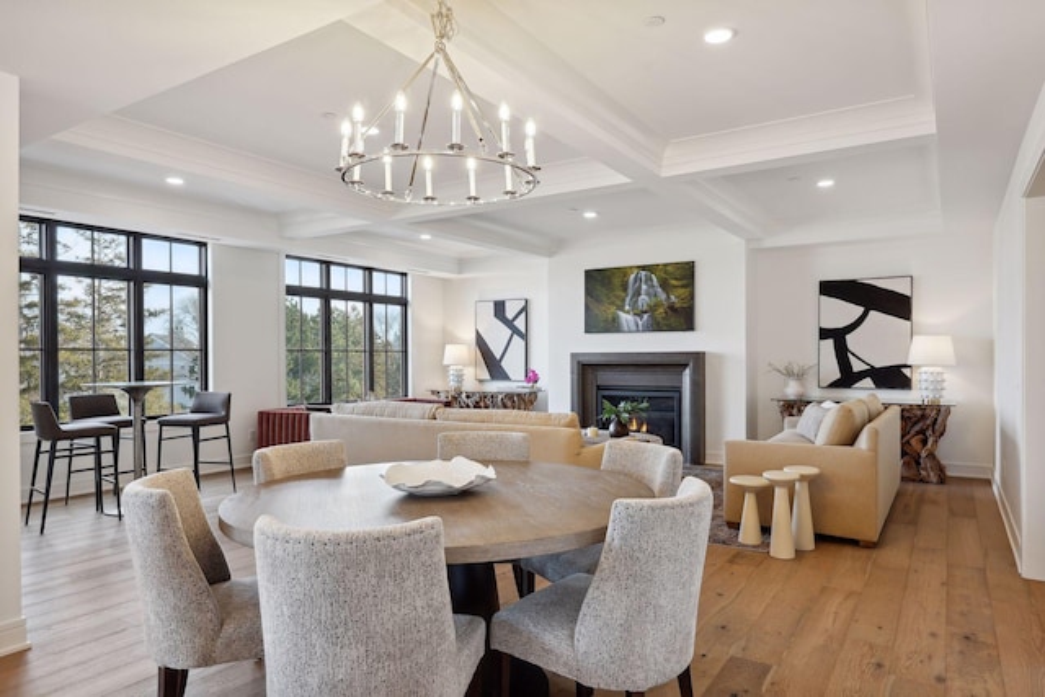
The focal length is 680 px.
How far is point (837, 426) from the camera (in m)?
4.48
